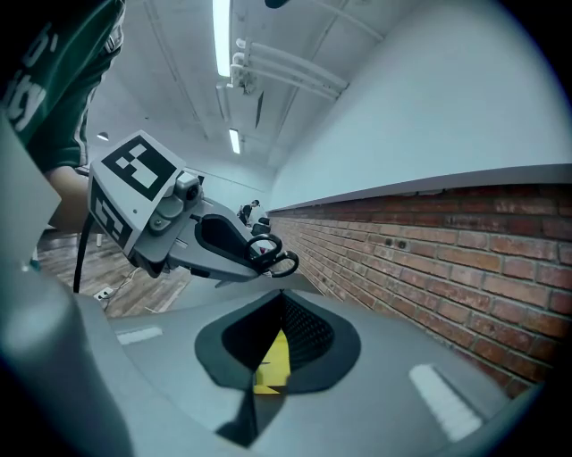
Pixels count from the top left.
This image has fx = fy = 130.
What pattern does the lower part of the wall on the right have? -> It has rows of reddish-brown bricks separated by lighter mortar lines.
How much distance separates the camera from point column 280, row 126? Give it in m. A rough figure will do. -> Roughly 2.5 m.
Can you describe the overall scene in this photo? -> This is a wide-angle view of an indoor room with a brick and white wall on the right and pipes and long lights on the ceiling. On the left, a person in a green top is next to a gray and white gripper device, with black loops near its tip. Something yellow can be seen between the dark jaws at the bottom.
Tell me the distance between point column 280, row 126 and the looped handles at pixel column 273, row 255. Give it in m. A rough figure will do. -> Roughly 3.2 m.
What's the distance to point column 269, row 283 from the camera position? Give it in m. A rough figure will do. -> Roughly 0.9 m.
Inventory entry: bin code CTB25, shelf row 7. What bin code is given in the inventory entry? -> The bin code is CTB25.
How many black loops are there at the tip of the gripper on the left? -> Two loops.
